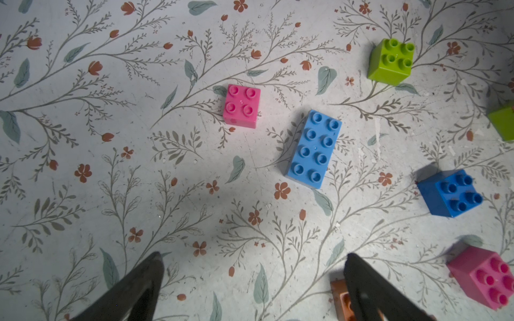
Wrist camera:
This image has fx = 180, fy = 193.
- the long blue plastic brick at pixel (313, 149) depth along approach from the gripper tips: 0.09 m
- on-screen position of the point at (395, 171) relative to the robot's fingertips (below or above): above
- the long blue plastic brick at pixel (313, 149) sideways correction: right 0.05 m
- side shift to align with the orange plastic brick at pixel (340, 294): right 0.07 m
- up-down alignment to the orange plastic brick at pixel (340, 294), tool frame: down 0.07 m
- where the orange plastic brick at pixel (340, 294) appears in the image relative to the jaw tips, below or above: below
